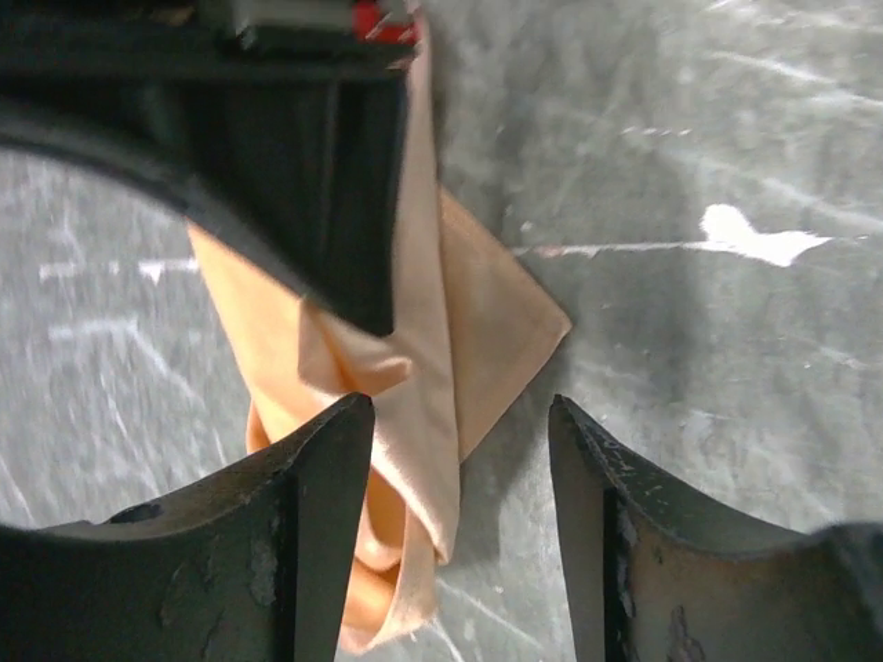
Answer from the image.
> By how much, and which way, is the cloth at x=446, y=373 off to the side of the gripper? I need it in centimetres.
Left: 0.7 cm
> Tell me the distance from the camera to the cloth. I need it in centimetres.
~21.1 cm
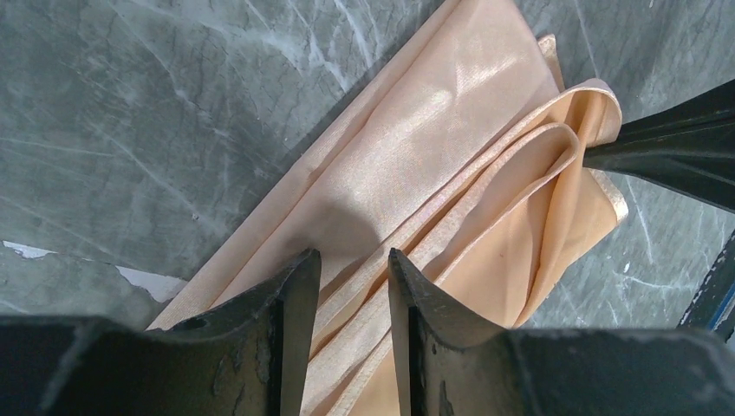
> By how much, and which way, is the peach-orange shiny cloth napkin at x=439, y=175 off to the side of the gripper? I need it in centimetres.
Right: 3.7 cm
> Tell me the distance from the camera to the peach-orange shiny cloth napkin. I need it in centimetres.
~15.8 cm
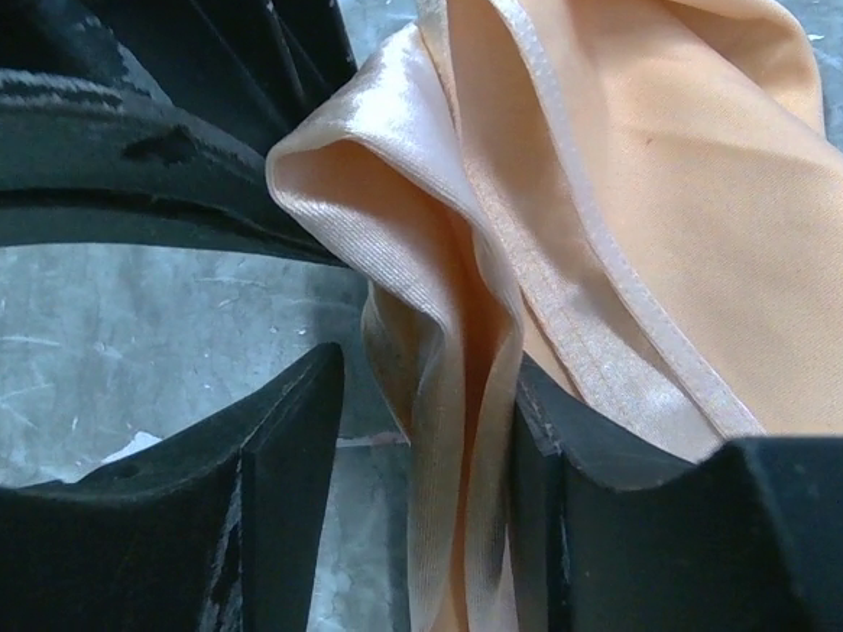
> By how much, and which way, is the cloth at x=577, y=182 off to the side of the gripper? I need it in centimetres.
Right: 3.8 cm
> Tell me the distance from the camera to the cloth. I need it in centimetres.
~14.8 cm
